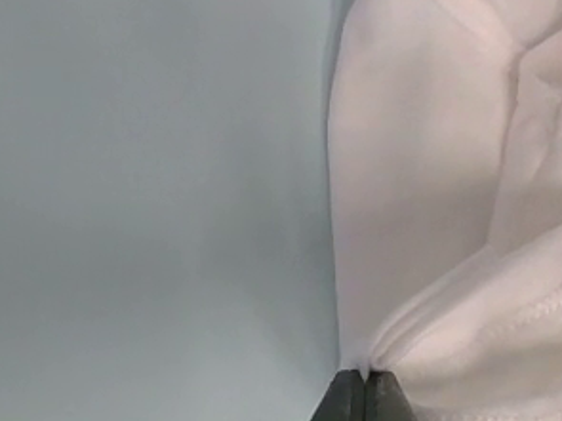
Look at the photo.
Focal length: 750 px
Measure the straight-line distance from the spot at x=347, y=366 to the spot at x=193, y=183. [meters]
Answer:
0.061 m.
Estimate the true distance between the spot at x=193, y=216 and the spot at x=290, y=218. [meters]
Answer:
0.024 m.
Need depth of the spot at x=347, y=366 from the camera. [meters]
Answer:
0.190 m.
Distance from the spot at x=84, y=410 to the spot at x=105, y=37? [meters]
Answer:
0.087 m.
Please report the distance between the lens and the spot at x=193, y=183. [meters]
Answer:
0.183 m.
Compute the depth of the spot at x=84, y=410 in camera coordinates. [meters]
Answer:
0.182 m.
how far away is the spot at x=290, y=218 from the camera in this shot
[meters]
Answer:
0.188 m.
